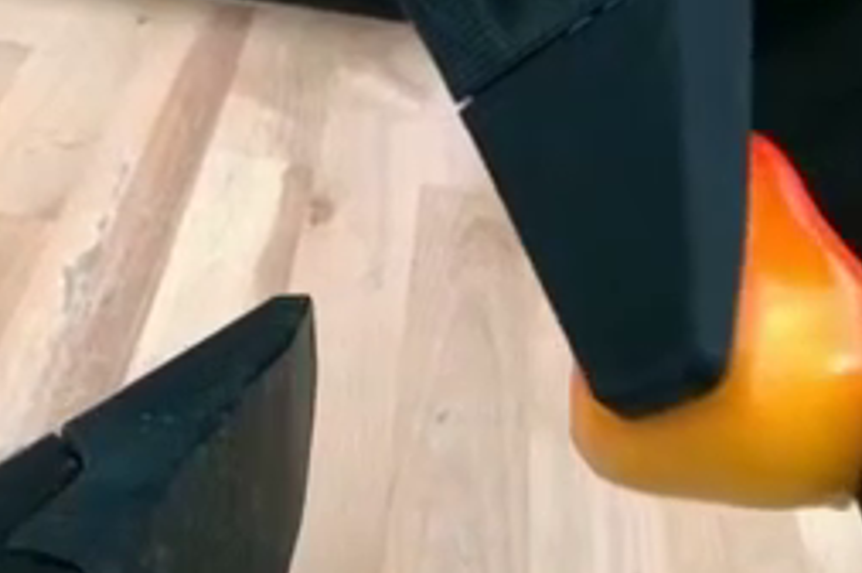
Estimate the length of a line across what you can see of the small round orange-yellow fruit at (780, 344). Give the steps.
True span ≈ 2.7 cm
Edges: (670, 492), (850, 252)
Span in pixels = √((850 - 670)² + (492 - 252)²) = 300 px
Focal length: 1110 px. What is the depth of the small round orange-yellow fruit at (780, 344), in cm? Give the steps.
Distance from the camera = focal length · true span / span in pixels = 1110 · 2.7 / 300 = 10.0 cm
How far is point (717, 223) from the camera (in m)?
0.095
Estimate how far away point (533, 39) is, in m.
0.107
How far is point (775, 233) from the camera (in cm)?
10.1
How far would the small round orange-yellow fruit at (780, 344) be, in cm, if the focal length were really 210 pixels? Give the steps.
Distance from the camera = focal length · true span / span in pixels = 210 · 2.7 / 300 = 1.9 cm
